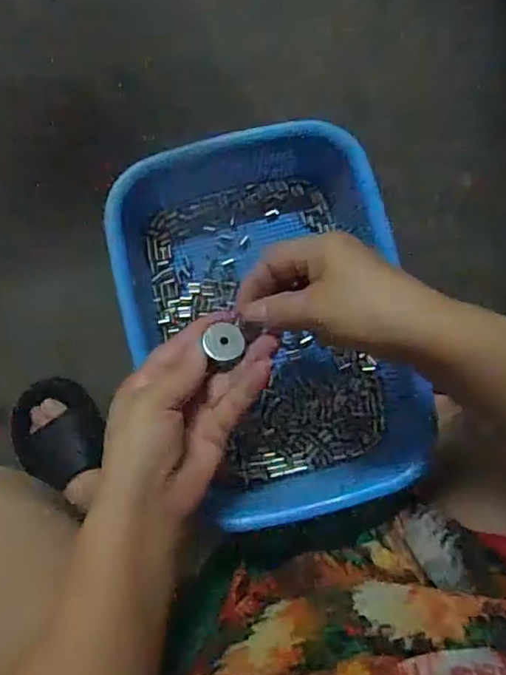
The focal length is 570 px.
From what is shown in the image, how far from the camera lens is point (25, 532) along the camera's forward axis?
355mm

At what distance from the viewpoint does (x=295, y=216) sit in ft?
1.632

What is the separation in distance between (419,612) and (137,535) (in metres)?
0.194

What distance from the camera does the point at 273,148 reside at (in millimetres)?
492

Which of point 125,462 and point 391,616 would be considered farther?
point 391,616

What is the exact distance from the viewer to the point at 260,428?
1.602ft

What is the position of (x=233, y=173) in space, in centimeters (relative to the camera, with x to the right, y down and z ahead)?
(-1.7, -14.1, 49.3)

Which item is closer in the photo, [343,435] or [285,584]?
[285,584]

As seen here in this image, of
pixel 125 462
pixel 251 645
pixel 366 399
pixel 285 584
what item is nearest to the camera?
pixel 125 462

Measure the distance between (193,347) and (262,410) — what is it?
0.447 feet

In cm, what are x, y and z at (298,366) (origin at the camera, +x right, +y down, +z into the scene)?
(3.8, 2.4, 49.3)

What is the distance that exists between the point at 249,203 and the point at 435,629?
1.136 feet

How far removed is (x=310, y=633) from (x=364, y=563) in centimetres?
8.2

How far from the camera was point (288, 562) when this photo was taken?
461 millimetres

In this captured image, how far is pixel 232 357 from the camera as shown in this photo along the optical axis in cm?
38.1

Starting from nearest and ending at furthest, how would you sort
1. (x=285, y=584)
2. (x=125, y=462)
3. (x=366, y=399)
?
(x=125, y=462)
(x=285, y=584)
(x=366, y=399)

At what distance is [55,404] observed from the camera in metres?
0.689

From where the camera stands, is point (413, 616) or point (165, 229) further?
point (165, 229)

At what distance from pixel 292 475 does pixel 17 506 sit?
0.740 ft

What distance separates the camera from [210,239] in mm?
495

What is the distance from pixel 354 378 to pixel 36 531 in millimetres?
275

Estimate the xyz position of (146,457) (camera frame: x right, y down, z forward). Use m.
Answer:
(-0.062, 0.070, 0.331)

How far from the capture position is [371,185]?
1.442ft
